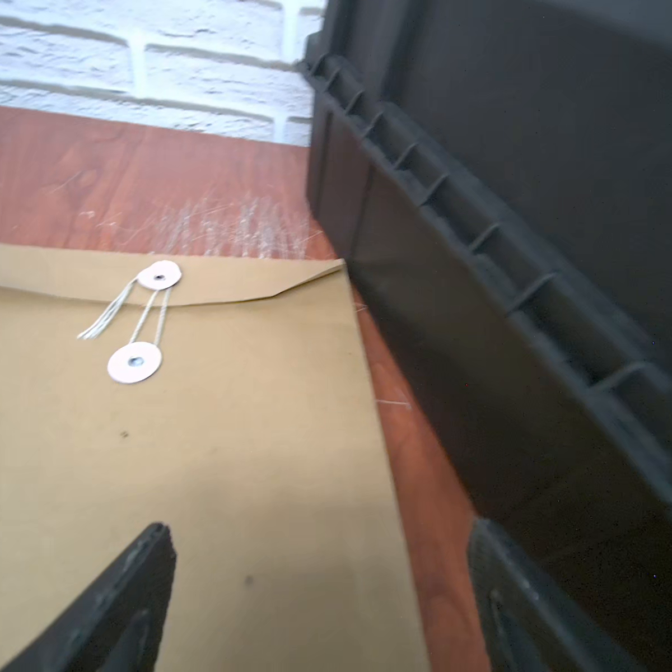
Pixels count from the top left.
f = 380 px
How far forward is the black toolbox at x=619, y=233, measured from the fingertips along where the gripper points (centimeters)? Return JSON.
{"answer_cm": 3.8}
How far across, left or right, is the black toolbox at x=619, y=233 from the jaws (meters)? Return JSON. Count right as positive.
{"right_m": 0.078}
